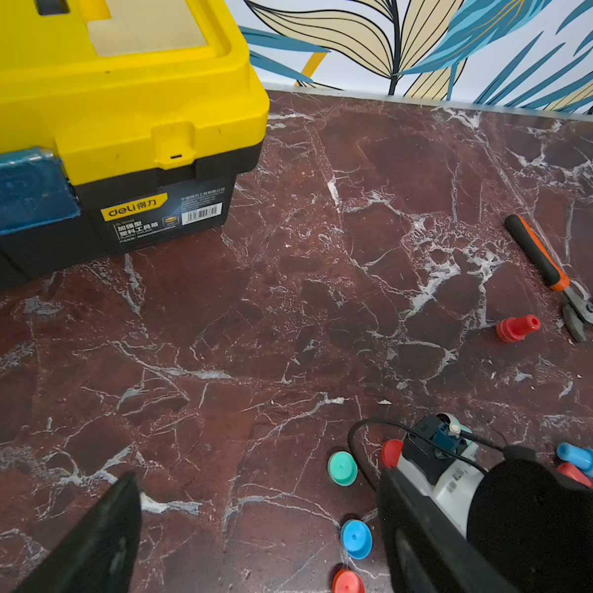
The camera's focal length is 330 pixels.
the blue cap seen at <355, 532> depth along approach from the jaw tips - 11.0 cm
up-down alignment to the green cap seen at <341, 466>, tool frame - down: 18.4 cm
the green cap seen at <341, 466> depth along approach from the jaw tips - 14.6 cm
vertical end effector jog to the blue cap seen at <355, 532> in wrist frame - down: 21.7 cm
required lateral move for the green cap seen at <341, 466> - right
